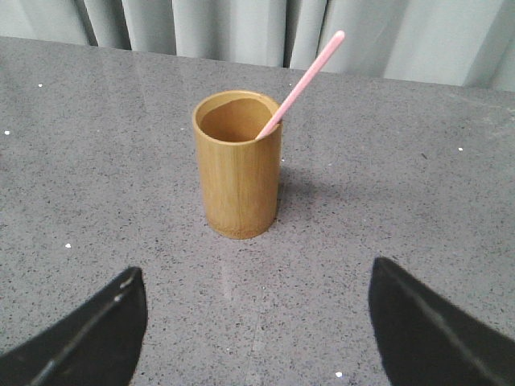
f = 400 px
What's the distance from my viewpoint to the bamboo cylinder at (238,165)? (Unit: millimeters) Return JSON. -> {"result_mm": 333}
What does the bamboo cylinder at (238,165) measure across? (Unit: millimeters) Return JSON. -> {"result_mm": 74}
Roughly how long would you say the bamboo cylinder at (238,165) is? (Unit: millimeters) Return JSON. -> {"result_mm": 148}
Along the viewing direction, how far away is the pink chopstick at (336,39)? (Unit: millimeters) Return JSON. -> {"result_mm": 276}
